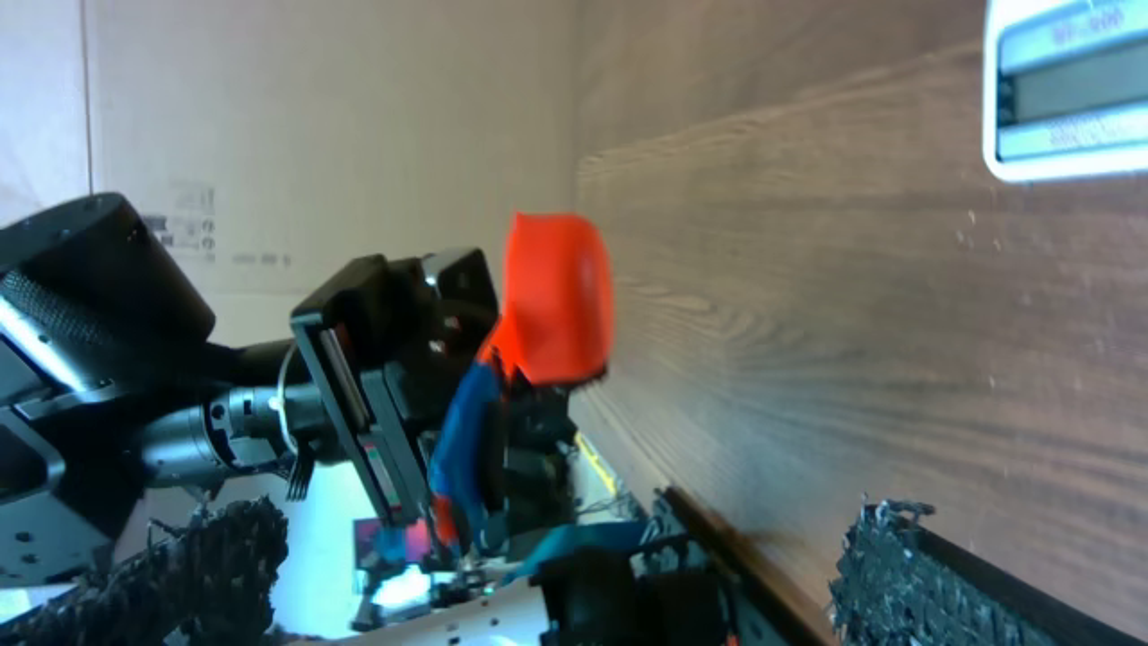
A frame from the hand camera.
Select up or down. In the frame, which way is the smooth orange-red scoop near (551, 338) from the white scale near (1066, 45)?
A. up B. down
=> B
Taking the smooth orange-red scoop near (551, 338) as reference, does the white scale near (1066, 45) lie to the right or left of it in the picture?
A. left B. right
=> B
